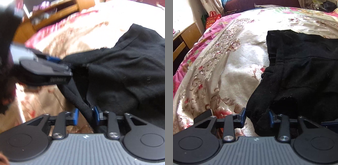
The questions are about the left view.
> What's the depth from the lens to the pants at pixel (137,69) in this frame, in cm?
About 13.8 centimetres
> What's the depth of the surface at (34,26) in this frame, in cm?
About 77.4 centimetres
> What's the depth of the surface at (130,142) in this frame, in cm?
About 4.3 centimetres
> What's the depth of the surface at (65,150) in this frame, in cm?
About 4.1 centimetres
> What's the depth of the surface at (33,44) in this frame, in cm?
About 43.7 centimetres
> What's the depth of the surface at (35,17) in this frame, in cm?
About 75.4 centimetres
